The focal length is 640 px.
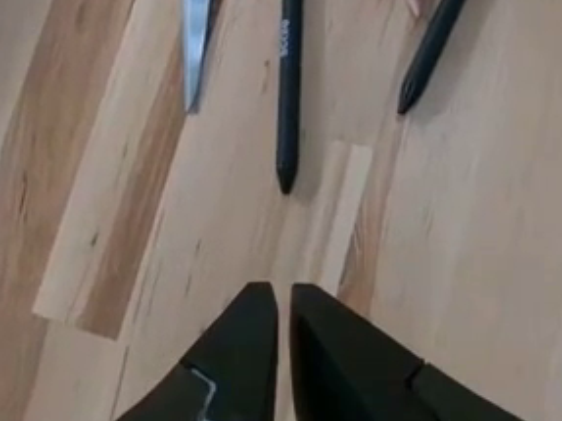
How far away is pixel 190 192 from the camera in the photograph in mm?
293

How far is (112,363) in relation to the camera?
282 mm

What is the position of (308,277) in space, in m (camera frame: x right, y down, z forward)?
(0.011, 0.029, 0.281)

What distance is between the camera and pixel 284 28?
11.75 inches

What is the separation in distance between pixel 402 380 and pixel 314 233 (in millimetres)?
212

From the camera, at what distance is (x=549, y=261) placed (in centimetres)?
27.3

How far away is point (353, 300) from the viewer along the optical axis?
0.908 ft

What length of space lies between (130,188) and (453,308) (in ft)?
0.507

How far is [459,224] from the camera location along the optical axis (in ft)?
0.915

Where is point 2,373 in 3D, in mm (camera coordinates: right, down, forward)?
(-130, 76, 286)

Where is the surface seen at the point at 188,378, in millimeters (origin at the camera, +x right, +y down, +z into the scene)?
(-10, 19, 70)

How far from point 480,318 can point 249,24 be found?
0.171 meters

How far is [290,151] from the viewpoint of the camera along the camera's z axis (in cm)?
28.6

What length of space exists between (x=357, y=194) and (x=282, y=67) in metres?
0.068

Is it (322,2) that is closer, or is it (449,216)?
(449,216)

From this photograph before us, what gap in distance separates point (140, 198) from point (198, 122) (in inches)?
1.80

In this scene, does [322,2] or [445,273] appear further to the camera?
[322,2]

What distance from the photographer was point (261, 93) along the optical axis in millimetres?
299

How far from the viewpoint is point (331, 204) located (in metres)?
0.286

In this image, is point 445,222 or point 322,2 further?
point 322,2

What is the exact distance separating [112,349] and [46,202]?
0.257 ft
